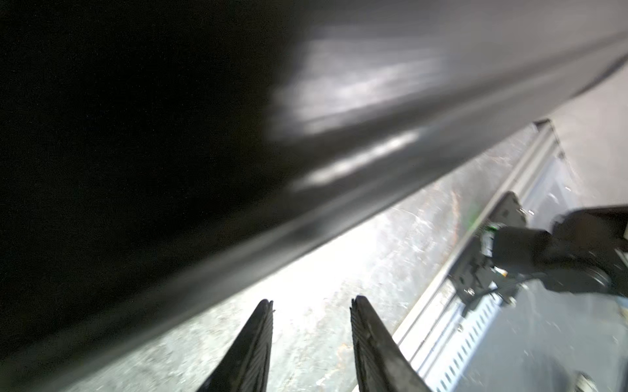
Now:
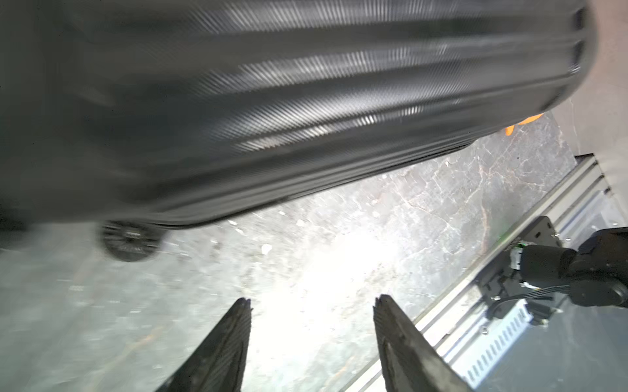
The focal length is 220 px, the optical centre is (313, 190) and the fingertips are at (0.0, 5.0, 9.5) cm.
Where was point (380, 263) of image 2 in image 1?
[345, 282]
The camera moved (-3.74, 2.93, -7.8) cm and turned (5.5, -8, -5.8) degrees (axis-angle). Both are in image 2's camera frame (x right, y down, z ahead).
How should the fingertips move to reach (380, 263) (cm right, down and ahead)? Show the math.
Match in image 1: (345, 282)
Lens distortion: small
Corrected for the turn = (345, 282) rotated by (-5.5, 8, 5.8) degrees = (368, 316)
Parallax in y = 316 - 263 = 53 px
Pixels from centre = 316 - 190 = 126 px
Depth = (focal length × move down - pixels from centre × move ahead) / parallax = (220 × 2.93 - 126 × (-7.8)) / 53 = (644.6 - (-982.8)) / 53 = 1627.4 / 53 = 30.7 cm
Right of the camera ≈ 9.5 cm
Down from the camera ≈ 9.7 cm
From the fingertips = (right, down, depth) - fingertips = (9.5, 9.7, 30.7) - (0.0, 5.0, 9.5) = (9.5, 4.7, 21.2) cm
Is that point where the fingertips would close? no
